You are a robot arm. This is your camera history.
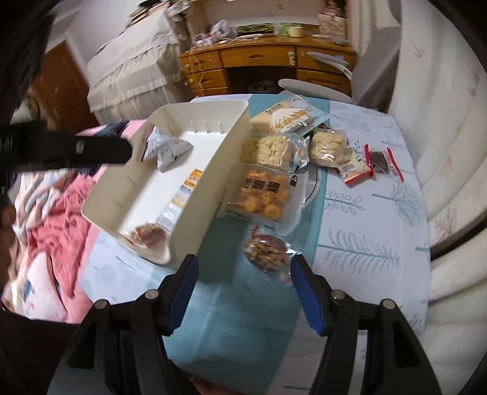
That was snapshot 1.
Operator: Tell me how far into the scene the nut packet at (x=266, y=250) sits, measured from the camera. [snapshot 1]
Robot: About 229 mm from the camera.
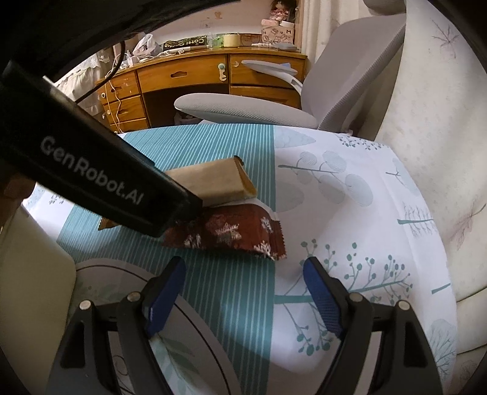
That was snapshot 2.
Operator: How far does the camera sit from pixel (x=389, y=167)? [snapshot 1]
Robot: About 288 mm from the camera.
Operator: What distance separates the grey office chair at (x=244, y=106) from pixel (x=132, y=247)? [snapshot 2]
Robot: Best guess: 243 mm.
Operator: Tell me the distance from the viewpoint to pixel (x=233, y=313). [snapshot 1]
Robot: 222 mm from the camera.
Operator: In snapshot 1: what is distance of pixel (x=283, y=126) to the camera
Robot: Roughly 325 mm from the viewpoint.
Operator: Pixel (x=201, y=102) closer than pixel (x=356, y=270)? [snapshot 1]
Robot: Nope
